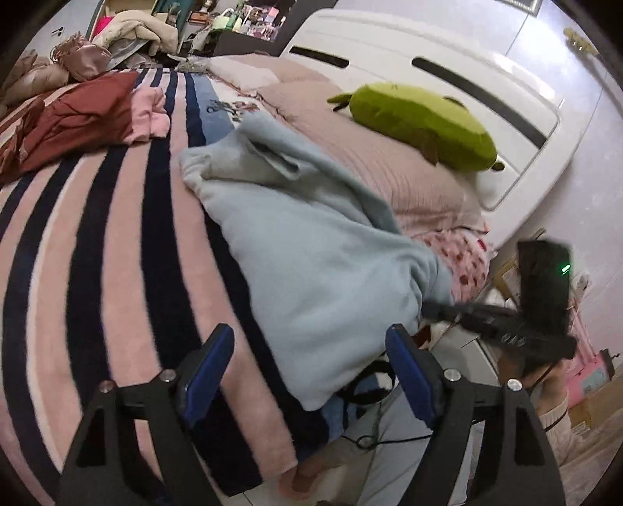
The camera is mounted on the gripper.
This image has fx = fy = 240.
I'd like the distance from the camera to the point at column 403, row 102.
approx. 38.5 cm

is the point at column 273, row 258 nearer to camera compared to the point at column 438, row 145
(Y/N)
Y

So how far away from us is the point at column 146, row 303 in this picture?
approx. 13.0 cm

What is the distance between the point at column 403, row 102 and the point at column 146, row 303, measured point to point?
approx. 53.2 cm

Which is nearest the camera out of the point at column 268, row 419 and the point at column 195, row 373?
the point at column 195, row 373

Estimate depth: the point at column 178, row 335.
approx. 12.8 cm

